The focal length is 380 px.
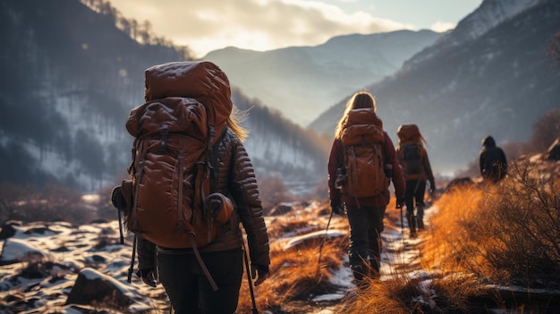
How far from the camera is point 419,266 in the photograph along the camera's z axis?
4.40m

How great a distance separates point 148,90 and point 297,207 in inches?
704

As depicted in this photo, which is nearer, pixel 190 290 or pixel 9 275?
pixel 190 290

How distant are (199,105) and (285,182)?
7782 cm

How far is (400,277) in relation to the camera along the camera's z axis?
312 cm

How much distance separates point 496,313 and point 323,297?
2.13 meters

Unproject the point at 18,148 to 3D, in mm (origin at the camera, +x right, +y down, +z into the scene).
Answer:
(-43938, -1352, 64438)

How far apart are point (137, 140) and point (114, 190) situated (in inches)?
12.7

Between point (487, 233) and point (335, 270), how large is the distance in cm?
222

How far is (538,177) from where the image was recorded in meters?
3.46

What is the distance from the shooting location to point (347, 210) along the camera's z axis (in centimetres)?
402

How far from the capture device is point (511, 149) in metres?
44.5

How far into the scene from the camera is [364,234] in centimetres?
394

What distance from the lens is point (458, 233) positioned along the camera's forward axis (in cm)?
442

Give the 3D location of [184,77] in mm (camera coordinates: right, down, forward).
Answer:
(-520, -435, 2096)

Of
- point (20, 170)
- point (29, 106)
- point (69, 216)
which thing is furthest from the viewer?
point (29, 106)

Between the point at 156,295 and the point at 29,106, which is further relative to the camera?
the point at 29,106

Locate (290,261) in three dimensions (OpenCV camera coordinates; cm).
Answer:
(15, 154, 563)

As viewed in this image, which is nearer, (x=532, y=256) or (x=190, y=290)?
(x=190, y=290)

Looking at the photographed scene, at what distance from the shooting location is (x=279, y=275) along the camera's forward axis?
501cm

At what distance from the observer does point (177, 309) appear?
214 centimetres

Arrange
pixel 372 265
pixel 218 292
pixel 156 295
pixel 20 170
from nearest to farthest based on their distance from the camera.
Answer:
1. pixel 218 292
2. pixel 372 265
3. pixel 156 295
4. pixel 20 170

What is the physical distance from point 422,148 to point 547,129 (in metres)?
28.9
